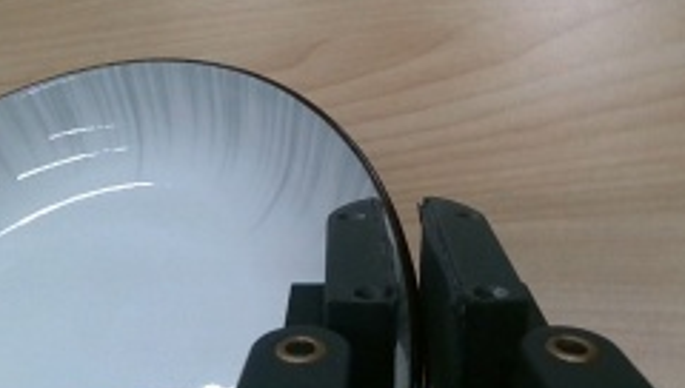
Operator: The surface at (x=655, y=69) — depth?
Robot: about 18.6 cm
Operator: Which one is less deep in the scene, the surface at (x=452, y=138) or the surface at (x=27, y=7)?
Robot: the surface at (x=452, y=138)
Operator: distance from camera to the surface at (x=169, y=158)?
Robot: about 18.0 cm
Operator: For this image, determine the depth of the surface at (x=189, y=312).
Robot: about 16.6 cm
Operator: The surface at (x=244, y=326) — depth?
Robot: about 16.0 cm
